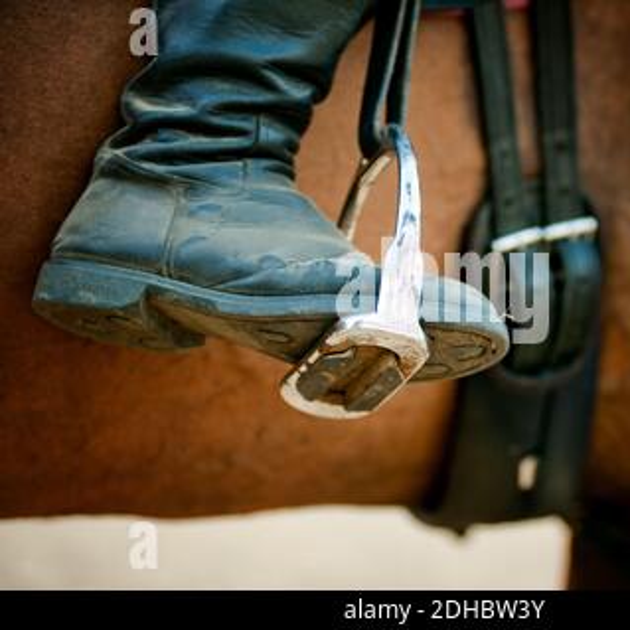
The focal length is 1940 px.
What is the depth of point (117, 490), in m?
1.31
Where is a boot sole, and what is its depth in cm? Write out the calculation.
Position in the image: (239, 316)
Opposite edges: (34, 297), (508, 344)
Size in pixels = sqrt((508 - 34)**2 + (344 - 297)**2) = 476 px
Actual size ~ 27.3 cm
Distance from the camera = focal length * actual size / size in pixels = 1940 * 27.3 / 476 = 111.3 cm
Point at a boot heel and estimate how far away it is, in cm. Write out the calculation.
Position in the image: (107, 307)
Opposite edges: (38, 279), (202, 344)
Size in pixels = sqrt((202 - 38)**2 + (344 - 279)**2) = 176 px
Actual size ~ 10.3 cm
Distance from the camera = focal length * actual size / size in pixels = 1940 * 10.3 / 176 = 113.5 cm
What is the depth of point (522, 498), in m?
1.48
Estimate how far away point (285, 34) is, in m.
1.18
